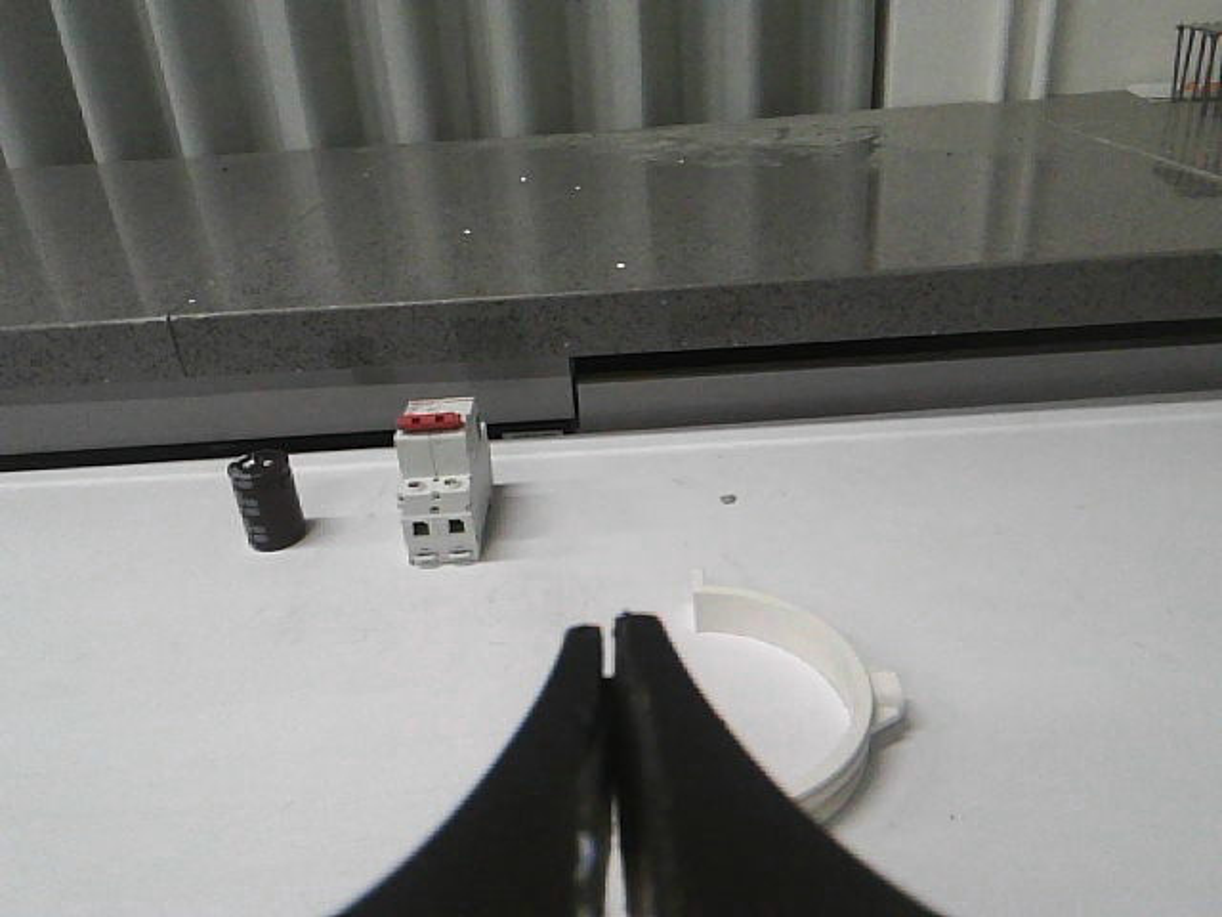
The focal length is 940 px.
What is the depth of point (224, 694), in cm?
39.7
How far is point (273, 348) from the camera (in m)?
0.55
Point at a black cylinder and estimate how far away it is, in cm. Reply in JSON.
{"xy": [260, 476], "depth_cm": 47.7}
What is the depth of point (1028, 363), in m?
0.57
